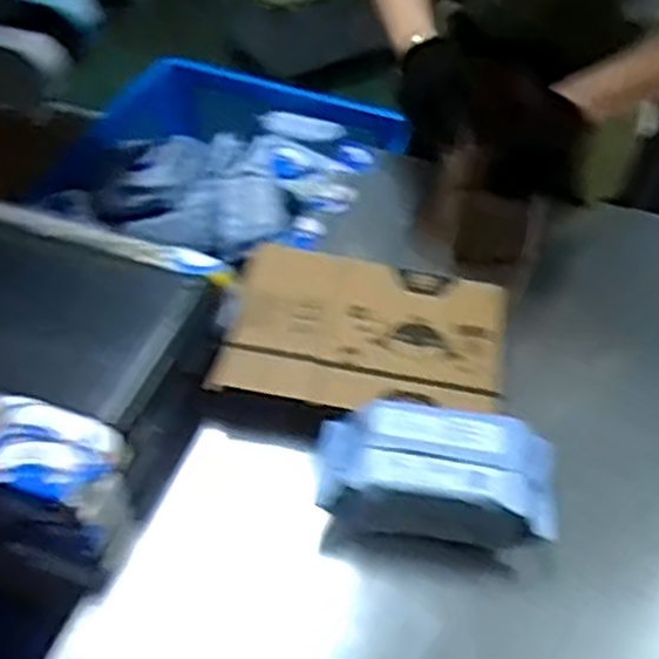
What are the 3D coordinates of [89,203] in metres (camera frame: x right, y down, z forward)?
(-0.399, -0.210, 1.408)

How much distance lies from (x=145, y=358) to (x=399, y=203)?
1.503ft

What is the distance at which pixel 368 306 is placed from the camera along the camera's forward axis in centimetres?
90.8

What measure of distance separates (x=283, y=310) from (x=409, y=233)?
317 mm

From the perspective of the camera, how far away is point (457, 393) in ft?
2.79

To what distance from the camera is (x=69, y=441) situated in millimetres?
713

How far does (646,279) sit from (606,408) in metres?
0.20

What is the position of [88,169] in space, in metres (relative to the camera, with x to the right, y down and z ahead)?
(-0.455, -0.302, 1.599)

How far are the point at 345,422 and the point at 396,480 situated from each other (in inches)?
4.15

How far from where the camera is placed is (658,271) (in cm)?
121.6

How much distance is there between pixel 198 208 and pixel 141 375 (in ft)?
2.20

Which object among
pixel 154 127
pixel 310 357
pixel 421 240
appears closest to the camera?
pixel 310 357

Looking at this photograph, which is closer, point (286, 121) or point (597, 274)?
point (597, 274)

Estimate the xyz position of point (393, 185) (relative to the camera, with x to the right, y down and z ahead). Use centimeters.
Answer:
(8.7, -19.4, 112.8)

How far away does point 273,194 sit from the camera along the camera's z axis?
60.01 inches

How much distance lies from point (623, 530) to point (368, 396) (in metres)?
0.59

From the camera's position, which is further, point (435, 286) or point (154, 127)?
point (154, 127)

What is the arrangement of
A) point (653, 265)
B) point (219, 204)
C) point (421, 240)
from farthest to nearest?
point (219, 204), point (653, 265), point (421, 240)

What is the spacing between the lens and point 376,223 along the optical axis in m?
1.10

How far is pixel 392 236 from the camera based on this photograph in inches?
43.51

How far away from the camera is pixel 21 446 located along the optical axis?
2.329 feet

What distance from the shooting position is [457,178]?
1.02 metres

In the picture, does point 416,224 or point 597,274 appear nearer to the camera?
point 416,224
